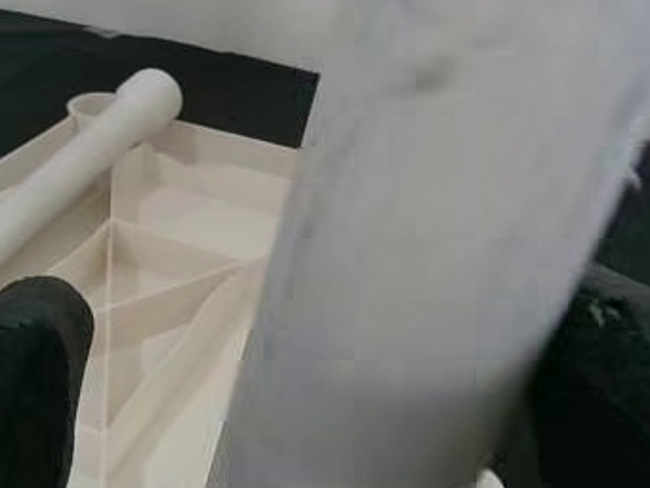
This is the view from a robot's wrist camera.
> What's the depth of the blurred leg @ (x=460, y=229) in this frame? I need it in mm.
71 millimeters
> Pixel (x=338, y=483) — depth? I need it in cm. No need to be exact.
9 centimeters
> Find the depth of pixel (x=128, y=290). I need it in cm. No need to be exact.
46 centimeters
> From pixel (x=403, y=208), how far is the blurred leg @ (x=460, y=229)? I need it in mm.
5 millimeters
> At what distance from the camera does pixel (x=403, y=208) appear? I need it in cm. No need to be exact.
7 centimeters
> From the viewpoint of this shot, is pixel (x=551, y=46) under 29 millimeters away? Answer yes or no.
no
